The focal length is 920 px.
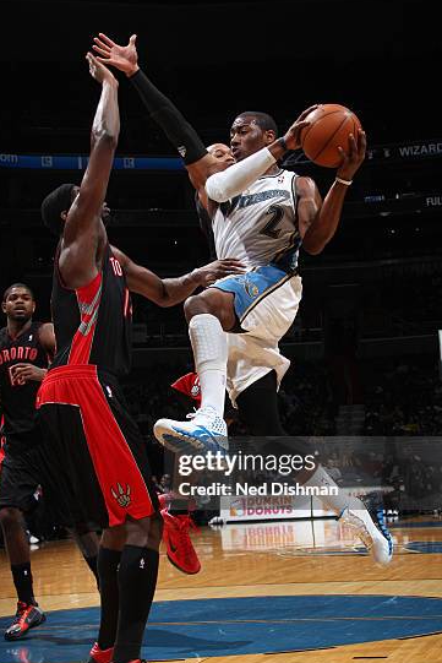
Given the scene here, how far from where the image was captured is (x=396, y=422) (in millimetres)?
23210

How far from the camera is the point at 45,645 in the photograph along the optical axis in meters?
5.72

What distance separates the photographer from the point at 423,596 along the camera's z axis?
695 centimetres

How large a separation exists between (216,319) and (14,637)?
281cm

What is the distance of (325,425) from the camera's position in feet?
78.2

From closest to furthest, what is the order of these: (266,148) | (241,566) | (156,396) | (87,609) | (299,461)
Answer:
(266,148) → (299,461) → (87,609) → (241,566) → (156,396)

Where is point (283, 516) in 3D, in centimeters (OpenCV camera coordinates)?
(122, 362, 1803)

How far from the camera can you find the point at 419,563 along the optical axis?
9325 mm

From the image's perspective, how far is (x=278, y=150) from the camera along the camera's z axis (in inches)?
165

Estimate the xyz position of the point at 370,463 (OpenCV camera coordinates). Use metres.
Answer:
(3.39, 3.00, 20.87)

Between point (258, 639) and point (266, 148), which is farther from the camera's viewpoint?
point (258, 639)

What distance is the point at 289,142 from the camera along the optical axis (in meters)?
4.25

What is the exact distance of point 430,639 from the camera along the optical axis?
5.19 meters

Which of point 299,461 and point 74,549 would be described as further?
point 74,549

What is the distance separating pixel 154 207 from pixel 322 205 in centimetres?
2683

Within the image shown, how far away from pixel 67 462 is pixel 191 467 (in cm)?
72

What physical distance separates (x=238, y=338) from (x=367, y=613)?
102 inches

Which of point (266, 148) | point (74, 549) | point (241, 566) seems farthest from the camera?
point (74, 549)

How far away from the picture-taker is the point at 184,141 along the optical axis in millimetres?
4812

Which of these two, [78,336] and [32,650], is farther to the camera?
[32,650]

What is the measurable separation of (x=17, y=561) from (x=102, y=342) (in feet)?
8.99

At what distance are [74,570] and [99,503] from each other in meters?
6.82

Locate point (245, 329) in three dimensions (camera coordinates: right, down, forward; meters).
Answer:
(0.12, -0.01, 4.70)
